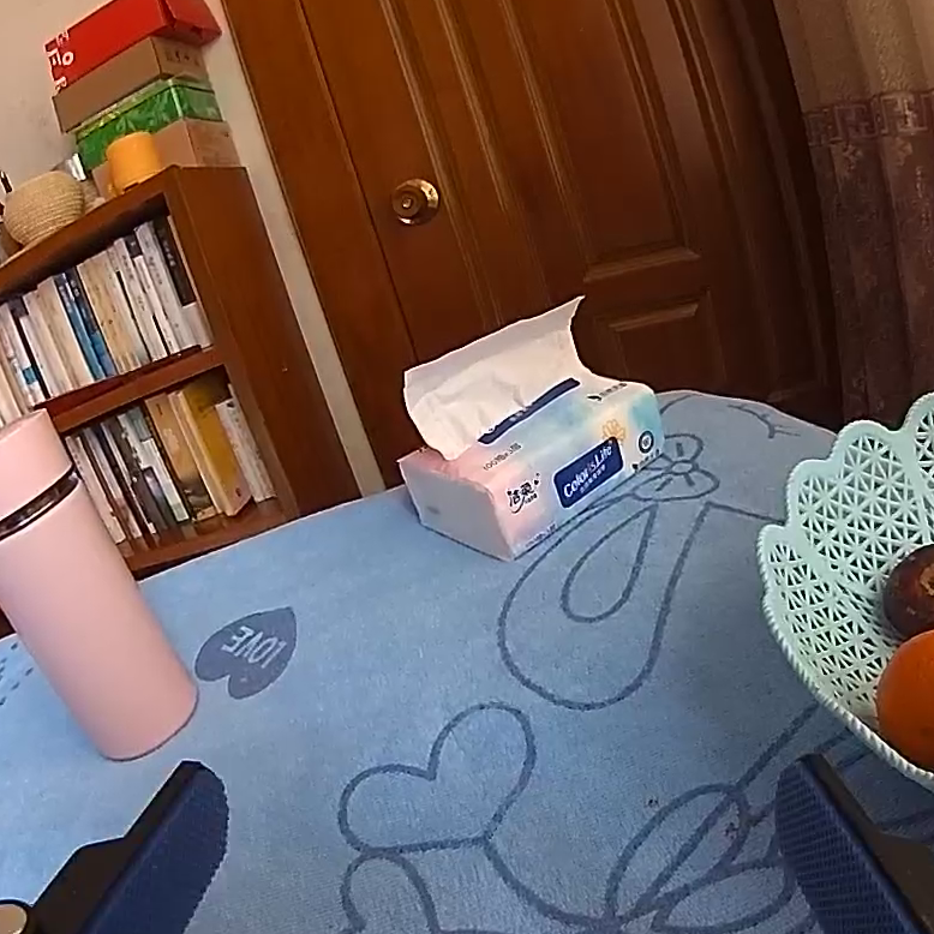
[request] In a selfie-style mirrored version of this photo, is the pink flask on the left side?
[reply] No.
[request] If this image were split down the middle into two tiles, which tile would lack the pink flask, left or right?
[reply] Right.
